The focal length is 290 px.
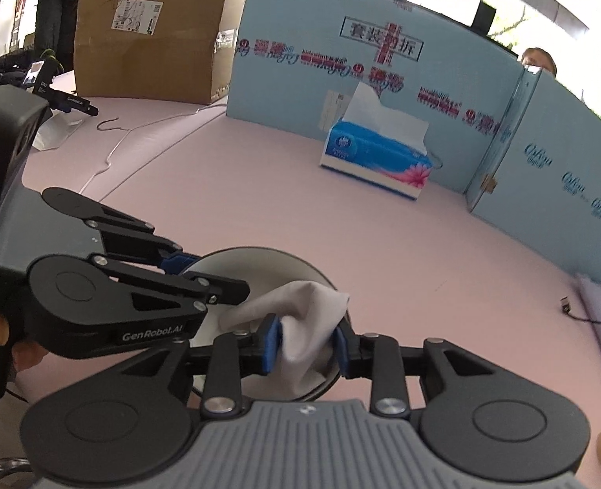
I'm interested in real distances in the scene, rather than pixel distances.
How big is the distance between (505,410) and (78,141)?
21.96 inches

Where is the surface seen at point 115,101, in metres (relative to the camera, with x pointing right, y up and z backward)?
(-0.420, 0.325, -0.506)

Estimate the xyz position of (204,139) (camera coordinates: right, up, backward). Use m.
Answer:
(-0.149, 0.163, -0.415)

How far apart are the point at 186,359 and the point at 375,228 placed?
11.40 inches

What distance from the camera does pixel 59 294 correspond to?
0.076m

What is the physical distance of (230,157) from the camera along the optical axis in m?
0.386

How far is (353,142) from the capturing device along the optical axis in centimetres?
37.7

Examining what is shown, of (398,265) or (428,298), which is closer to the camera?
(428,298)

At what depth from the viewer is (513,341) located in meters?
0.247

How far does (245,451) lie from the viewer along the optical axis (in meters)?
0.040

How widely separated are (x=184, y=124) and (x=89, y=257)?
1.357ft

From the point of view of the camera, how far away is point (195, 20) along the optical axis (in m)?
0.407

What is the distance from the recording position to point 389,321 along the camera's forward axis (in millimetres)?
241

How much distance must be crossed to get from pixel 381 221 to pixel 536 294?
0.266 metres

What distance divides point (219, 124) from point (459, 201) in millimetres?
443

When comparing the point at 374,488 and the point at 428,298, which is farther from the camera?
the point at 428,298

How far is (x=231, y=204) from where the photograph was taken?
1.022 feet

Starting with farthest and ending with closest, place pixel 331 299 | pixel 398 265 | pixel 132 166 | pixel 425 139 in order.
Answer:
pixel 425 139, pixel 132 166, pixel 398 265, pixel 331 299

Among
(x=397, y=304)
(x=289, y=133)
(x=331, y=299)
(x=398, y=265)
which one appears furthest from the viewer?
(x=289, y=133)

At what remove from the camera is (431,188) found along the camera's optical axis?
46.2cm

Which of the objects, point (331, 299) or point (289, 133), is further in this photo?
point (289, 133)

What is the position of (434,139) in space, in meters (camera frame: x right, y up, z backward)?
(0.227, 0.179, -0.435)

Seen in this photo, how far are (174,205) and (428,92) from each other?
40.8 cm
